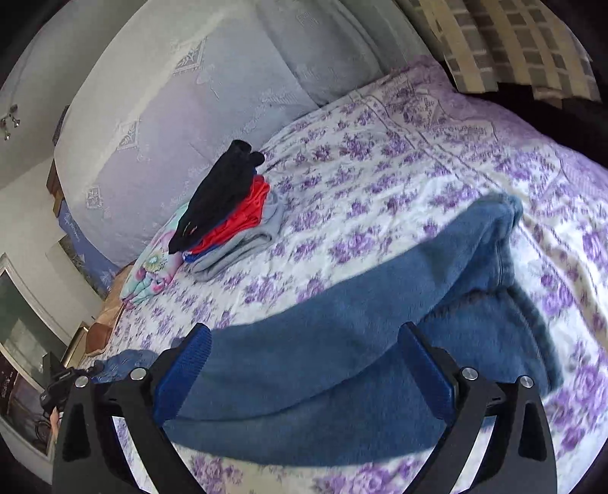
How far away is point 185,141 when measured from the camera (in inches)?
29.95

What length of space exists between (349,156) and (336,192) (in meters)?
0.144

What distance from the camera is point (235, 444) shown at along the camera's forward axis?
16.1cm

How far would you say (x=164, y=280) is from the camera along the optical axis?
649 mm

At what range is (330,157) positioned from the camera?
0.591 metres

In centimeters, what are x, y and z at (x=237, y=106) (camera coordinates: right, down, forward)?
(-23.1, -51.9, 64.8)

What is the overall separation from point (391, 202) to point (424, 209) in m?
0.065

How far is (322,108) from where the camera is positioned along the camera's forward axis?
638 millimetres

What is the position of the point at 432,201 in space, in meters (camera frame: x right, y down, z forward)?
(0.174, -0.079, 0.279)

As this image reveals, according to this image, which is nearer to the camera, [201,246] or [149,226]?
[201,246]

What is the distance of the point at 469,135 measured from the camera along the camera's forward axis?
0.329m

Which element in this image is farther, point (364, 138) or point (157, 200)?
point (157, 200)

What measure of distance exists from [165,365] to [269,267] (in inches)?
12.98

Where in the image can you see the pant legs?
(342, 342)

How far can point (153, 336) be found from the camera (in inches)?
18.96

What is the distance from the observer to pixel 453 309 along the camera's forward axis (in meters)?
0.147

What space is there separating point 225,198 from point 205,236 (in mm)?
110

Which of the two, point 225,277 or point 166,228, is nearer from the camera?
point 225,277
